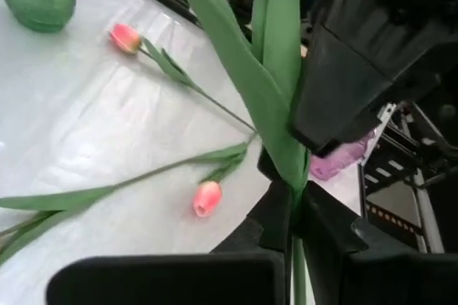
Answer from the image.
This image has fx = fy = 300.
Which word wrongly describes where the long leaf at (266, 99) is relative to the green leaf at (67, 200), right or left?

Left

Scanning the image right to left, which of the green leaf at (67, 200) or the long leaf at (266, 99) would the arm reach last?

The green leaf

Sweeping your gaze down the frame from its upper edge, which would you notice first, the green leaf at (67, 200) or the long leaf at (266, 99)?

The long leaf

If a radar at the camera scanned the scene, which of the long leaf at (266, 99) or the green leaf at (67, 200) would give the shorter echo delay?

The long leaf

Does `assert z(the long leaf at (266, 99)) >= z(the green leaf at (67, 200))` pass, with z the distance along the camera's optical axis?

No

